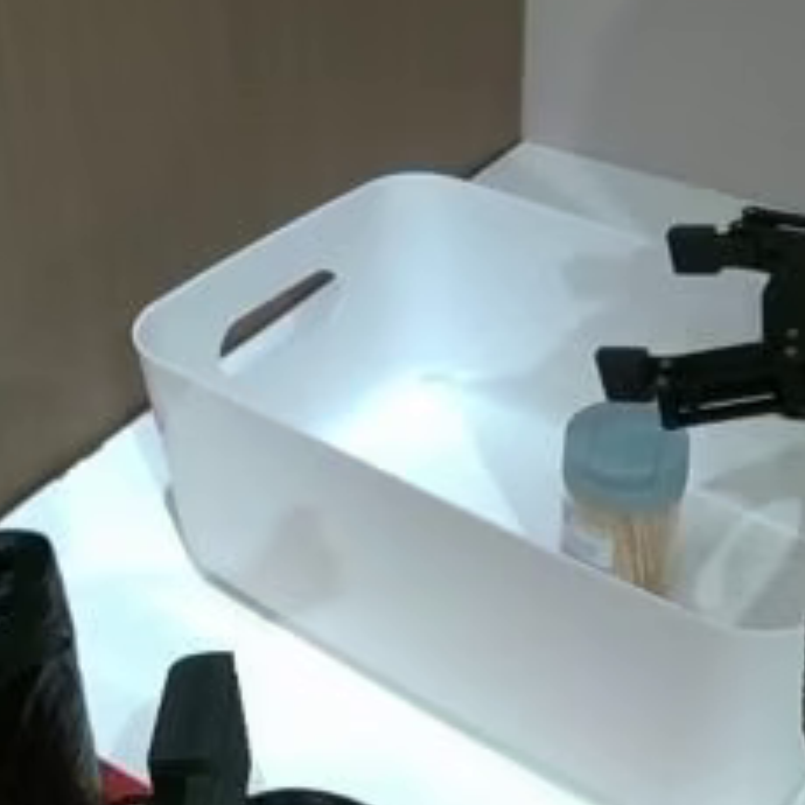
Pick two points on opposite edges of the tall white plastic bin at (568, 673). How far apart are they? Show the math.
True size ~ 21.9 cm
Edge pixels: (400, 686), (655, 244)
Size in pixels = sqrt((655 - 400)**2 + (686 - 244)**2) = 510 px
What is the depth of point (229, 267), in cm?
59.6
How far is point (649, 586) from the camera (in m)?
0.56
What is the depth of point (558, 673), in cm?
46.2
